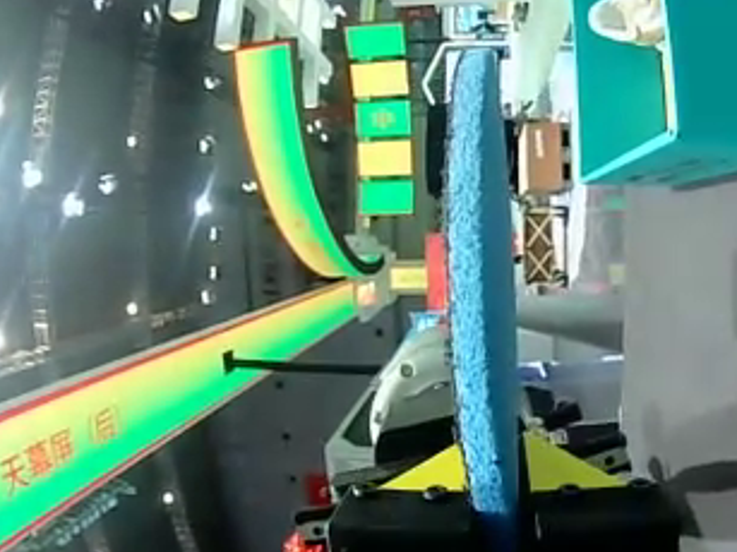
[request] How far back from the lens is the spot at (243,493)?
[A] 12.69 m
[B] 21.21 m
[C] 7.60 m
[reply] C
[request] How far off is the spot at (265,94) from whoever took this picture?
[A] 7.33 m
[B] 1.34 m
[C] 4.16 m
[D] 2.36 m
[reply] A
[request] Give me the range from the camera to the spot at (334,3).
[A] 8.20 m
[B] 4.20 m
[reply] A
[request] Between the spot at (147,135) and the spot at (277,430), which is nearer the lens?
[A] the spot at (147,135)
[B] the spot at (277,430)
[reply] A
[request] What's the depth of the spot at (159,308) in this frame?
[A] 13.58 m
[B] 26.83 m
[C] 3.48 m
[D] 6.88 m
[reply] D
